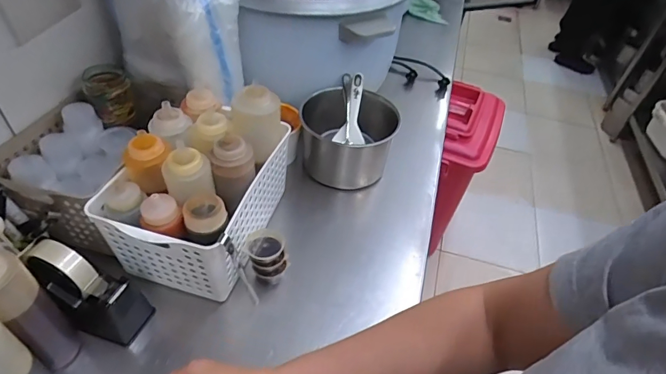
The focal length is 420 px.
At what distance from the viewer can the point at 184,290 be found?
572 mm

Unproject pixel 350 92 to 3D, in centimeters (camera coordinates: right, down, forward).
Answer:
(3.3, -17.7, 78.0)

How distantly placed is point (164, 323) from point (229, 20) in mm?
445

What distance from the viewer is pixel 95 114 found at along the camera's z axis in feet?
2.116

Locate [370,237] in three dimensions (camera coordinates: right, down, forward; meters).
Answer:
(0.062, 0.085, 0.698)

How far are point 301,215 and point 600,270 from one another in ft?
1.612

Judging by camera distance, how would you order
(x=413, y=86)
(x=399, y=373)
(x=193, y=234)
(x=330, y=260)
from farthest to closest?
(x=413, y=86), (x=330, y=260), (x=193, y=234), (x=399, y=373)

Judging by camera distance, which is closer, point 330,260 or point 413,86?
point 330,260

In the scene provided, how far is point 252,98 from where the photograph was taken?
559 mm

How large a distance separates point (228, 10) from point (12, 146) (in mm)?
357

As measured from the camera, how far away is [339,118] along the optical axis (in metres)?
0.826

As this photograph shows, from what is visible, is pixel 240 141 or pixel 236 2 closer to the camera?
pixel 240 141

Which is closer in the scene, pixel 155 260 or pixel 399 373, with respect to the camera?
pixel 399 373

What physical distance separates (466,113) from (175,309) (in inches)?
46.98

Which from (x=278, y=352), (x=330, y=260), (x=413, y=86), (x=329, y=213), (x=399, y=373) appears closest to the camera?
(x=399, y=373)

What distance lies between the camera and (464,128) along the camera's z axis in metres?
1.384

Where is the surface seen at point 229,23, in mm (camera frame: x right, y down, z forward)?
(-151, -240, 610)

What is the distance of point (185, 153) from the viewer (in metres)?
0.500

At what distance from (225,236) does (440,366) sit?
0.265 metres

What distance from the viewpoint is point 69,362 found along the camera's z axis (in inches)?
20.27

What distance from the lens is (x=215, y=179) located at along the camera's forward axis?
1.743 ft

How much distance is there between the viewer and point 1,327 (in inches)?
15.36

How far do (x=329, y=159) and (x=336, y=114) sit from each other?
0.152m
